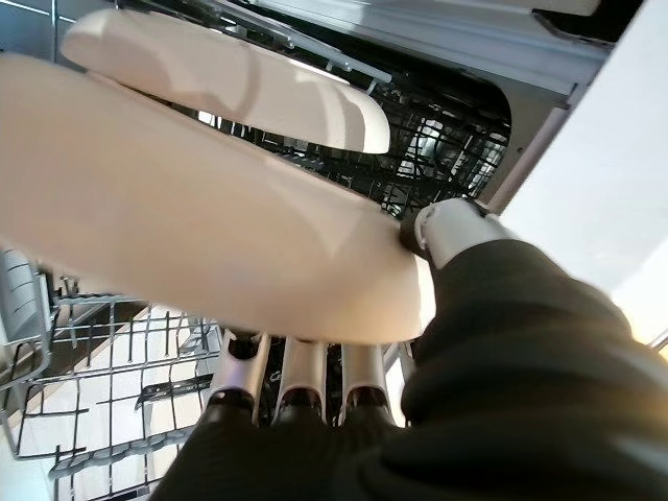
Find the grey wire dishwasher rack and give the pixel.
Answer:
(94, 418)

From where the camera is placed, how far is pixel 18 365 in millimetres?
318
